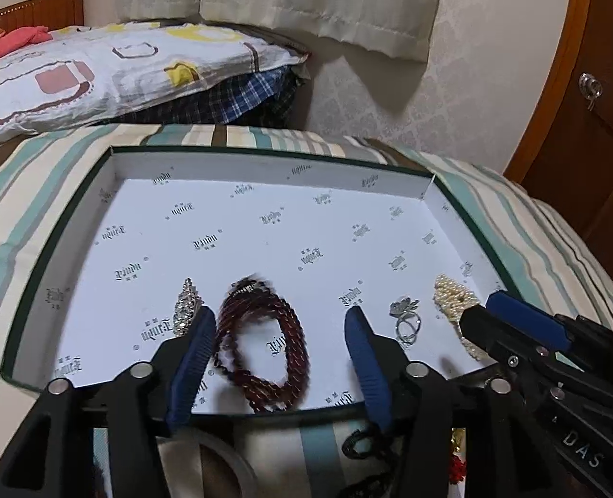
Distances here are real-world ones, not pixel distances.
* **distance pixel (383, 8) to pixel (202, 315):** 825 millimetres
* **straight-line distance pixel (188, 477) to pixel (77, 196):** 193 millimetres
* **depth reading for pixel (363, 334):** 100 millimetres
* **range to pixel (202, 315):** 108 millimetres
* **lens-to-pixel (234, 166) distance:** 251 millimetres
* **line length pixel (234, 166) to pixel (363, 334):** 202 millimetres
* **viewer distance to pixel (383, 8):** 558 millimetres
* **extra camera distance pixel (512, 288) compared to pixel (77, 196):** 38 millimetres
